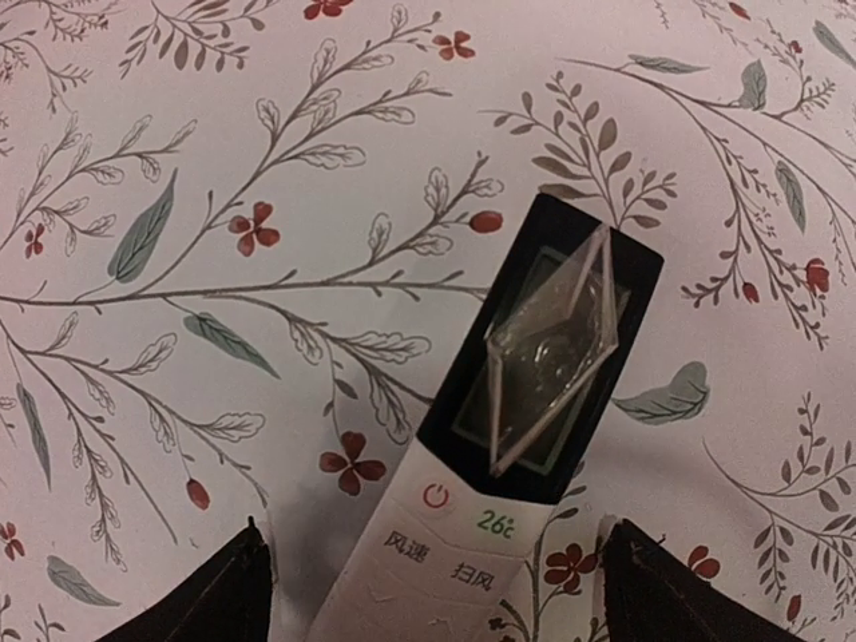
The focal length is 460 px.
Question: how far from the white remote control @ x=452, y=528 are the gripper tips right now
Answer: 0.017 meters.

